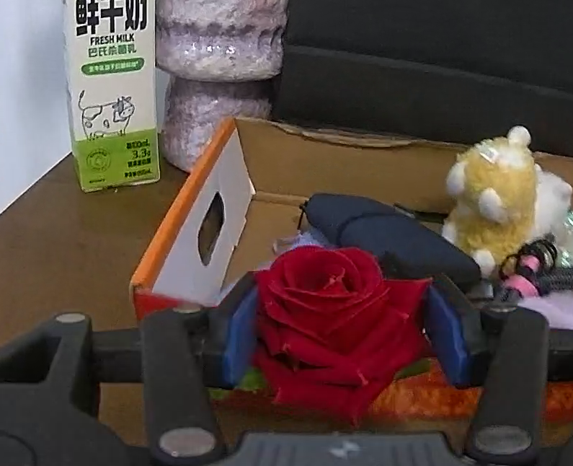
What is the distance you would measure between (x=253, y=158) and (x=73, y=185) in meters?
0.16

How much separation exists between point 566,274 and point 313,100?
0.792 feet

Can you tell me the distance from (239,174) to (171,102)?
0.373 feet

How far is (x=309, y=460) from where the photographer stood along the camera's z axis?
0.06m

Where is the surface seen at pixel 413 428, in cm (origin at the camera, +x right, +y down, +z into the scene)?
(6.1, 10.0, 25.4)

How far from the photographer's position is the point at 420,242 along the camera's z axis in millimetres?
315

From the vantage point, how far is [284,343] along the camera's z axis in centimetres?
12.8

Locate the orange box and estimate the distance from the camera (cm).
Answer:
(188, 242), 29.3 cm

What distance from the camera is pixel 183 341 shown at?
0.10 meters

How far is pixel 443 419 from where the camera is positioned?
251 millimetres

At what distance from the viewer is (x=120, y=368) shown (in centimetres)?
10.1

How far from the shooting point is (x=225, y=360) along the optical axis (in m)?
0.11

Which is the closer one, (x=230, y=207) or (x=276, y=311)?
(x=276, y=311)

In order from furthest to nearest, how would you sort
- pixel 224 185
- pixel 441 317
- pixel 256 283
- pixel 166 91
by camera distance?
pixel 166 91 → pixel 224 185 → pixel 256 283 → pixel 441 317

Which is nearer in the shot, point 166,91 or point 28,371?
point 28,371

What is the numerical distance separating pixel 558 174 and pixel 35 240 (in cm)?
41.9

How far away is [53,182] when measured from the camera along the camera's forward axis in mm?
448

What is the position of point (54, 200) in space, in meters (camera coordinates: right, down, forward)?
(-0.195, -0.021, 0.422)
